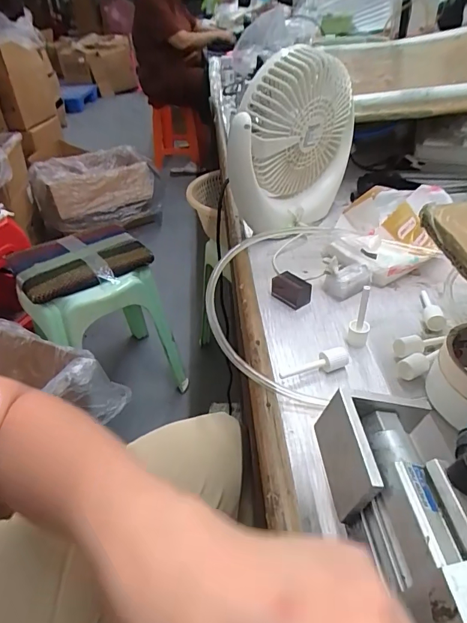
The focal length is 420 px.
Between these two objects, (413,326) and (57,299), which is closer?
(413,326)

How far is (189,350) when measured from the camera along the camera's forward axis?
2.06 meters

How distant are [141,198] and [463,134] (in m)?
1.62

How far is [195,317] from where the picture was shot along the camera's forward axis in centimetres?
203.7

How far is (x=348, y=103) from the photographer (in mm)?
538

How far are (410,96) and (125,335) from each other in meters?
1.20

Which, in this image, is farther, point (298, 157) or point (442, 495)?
point (298, 157)

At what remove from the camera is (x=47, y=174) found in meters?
2.00

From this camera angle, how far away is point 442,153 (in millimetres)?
751

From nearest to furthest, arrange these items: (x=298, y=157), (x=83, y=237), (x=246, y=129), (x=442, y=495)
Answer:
(x=442, y=495)
(x=246, y=129)
(x=298, y=157)
(x=83, y=237)

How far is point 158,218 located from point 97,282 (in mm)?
1189

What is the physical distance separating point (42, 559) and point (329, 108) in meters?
0.55

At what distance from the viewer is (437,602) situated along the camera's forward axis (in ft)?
0.52

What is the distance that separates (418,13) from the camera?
6.247ft

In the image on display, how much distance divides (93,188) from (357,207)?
1.75 meters

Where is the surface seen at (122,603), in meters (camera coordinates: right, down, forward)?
(-0.038, 0.099, 0.144)

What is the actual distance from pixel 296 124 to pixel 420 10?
197.5cm

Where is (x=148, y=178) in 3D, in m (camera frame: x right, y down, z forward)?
(-0.424, -0.664, 2.114)

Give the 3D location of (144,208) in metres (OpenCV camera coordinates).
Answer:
(-0.439, -0.510, 2.097)

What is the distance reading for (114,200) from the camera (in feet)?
6.87

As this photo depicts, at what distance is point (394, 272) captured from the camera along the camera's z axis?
18.51 inches

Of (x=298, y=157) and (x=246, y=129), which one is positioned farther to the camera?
(x=298, y=157)

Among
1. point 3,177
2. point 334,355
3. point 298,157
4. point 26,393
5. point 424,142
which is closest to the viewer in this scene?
point 26,393
